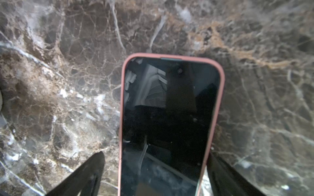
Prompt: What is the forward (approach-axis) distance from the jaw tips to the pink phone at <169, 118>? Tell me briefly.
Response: 1.0 cm or so.

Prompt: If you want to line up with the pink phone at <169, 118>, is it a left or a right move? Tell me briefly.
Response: Right, I think.

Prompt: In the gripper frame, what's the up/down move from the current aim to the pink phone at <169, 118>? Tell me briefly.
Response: Approximately 3.1 cm up.

